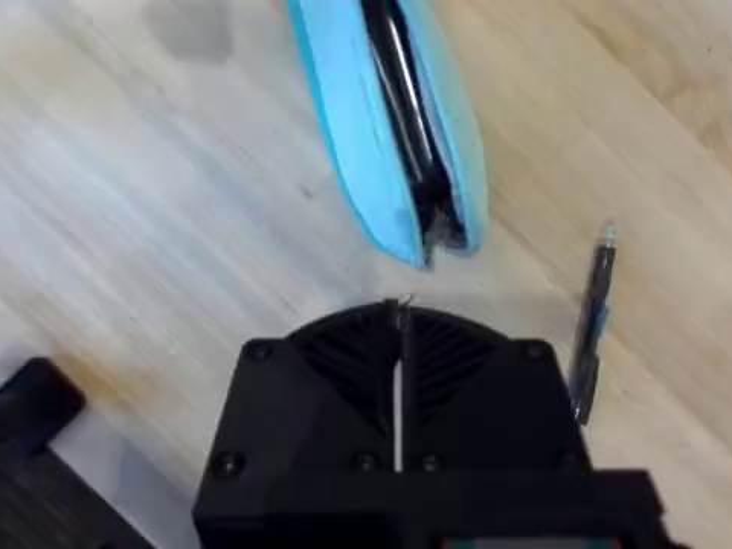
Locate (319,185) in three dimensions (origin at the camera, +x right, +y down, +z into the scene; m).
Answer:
(-0.031, -0.060, 0.373)

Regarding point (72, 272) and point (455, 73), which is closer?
point (455, 73)

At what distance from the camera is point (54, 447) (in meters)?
0.376

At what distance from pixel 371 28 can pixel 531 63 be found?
0.463 feet

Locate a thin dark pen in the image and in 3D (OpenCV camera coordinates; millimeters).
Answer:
(592, 324), at (150, 33, 364)

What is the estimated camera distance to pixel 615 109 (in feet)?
1.215

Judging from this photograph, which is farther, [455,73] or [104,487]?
[104,487]

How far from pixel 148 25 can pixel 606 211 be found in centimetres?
33.0

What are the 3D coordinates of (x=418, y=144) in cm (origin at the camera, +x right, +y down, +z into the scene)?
(2.7, -6.8, 28.8)

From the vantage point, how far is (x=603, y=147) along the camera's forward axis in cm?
37.1

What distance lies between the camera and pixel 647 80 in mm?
370

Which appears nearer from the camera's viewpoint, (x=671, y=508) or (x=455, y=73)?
(x=455, y=73)

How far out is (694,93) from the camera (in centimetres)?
37.0

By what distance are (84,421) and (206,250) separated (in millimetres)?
137

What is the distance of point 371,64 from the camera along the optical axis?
0.912ft

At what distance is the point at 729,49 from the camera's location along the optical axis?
369 millimetres

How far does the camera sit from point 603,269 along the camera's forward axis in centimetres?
36.3

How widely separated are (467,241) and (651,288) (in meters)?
0.151
